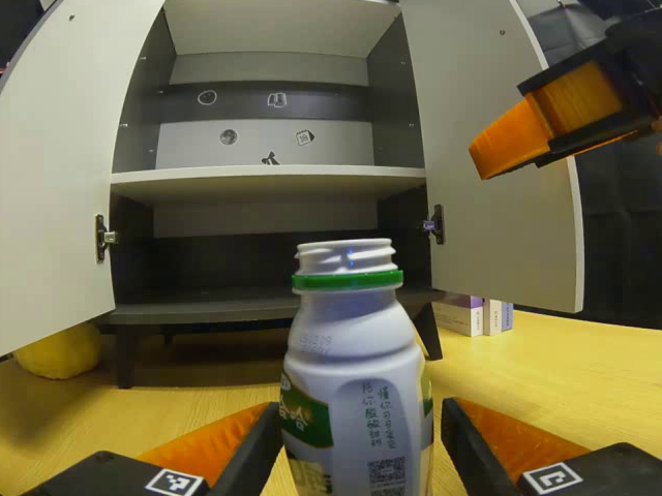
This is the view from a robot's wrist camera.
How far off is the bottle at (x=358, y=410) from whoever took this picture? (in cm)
9.4

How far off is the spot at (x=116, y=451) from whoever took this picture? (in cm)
23.5

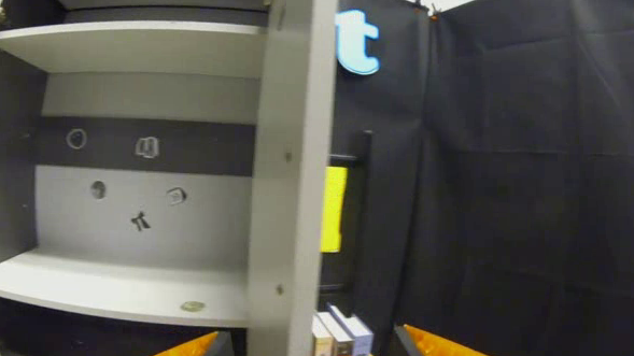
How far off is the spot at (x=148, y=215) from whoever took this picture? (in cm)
62.2

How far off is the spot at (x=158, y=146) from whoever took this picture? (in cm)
62.1

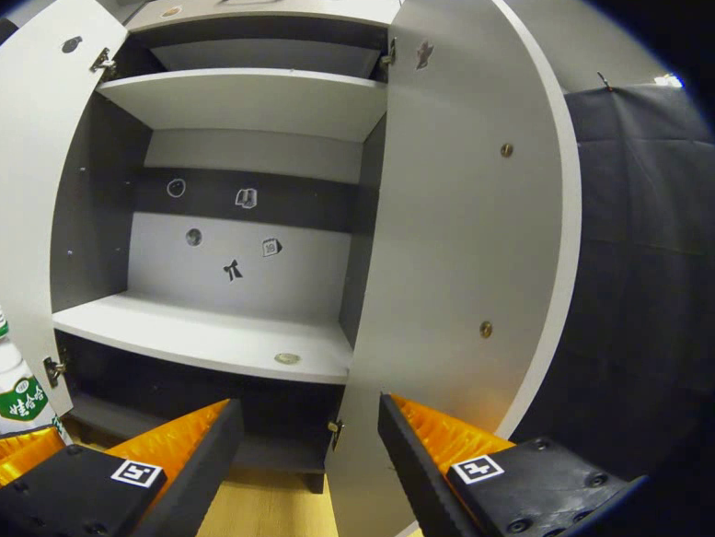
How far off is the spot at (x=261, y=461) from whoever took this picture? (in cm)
37.1

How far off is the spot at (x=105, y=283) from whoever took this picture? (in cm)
41.3

